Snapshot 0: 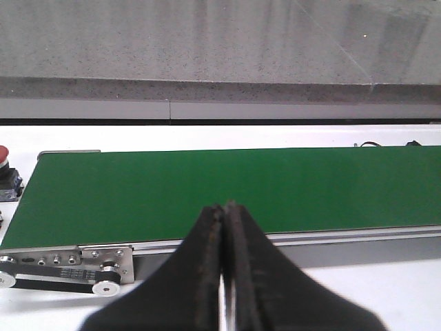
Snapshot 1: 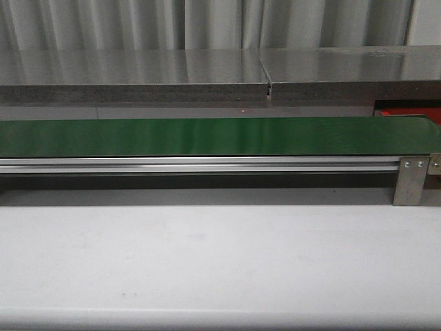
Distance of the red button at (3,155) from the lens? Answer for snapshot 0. 43 cm
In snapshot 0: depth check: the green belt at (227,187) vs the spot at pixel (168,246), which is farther the green belt at (227,187)
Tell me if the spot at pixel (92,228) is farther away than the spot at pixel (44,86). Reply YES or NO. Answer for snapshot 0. NO
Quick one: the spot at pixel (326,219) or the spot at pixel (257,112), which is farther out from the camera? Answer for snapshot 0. the spot at pixel (257,112)
